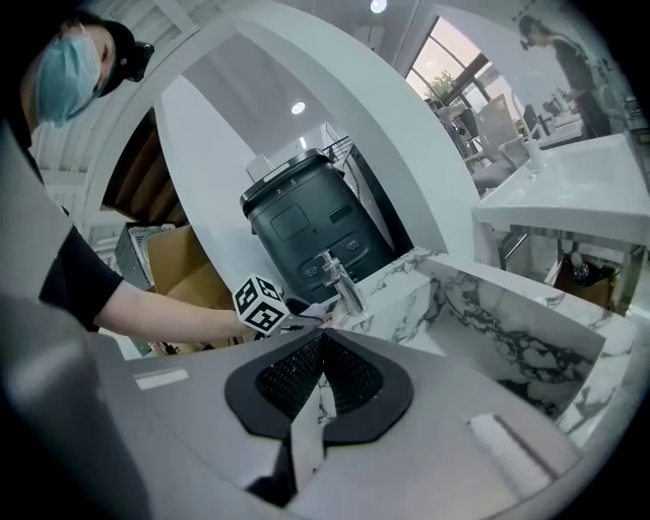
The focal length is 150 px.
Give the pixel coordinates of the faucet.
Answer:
(341, 280)

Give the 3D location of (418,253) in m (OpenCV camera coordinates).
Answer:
(0.233, -0.003, 0.352)

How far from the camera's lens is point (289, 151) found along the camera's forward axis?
454.5 cm

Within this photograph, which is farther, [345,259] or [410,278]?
[345,259]

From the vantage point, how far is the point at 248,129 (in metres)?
3.431

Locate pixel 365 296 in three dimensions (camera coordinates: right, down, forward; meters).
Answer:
(0.103, 0.109, 0.391)

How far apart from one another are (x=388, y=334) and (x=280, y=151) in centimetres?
582.6

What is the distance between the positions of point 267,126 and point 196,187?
15.672ft

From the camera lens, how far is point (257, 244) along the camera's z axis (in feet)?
3.249

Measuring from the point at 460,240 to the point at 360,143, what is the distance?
19.25 inches

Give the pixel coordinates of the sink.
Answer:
(508, 325)

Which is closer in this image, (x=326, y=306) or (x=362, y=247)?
(x=326, y=306)

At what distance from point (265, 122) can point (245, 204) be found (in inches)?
192.71

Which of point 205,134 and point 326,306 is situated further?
point 205,134

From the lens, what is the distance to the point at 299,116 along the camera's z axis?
377.8 cm

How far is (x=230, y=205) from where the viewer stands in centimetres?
89.7

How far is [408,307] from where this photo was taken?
0.309 meters

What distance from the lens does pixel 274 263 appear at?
77.4 centimetres

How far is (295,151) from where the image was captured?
4560 millimetres
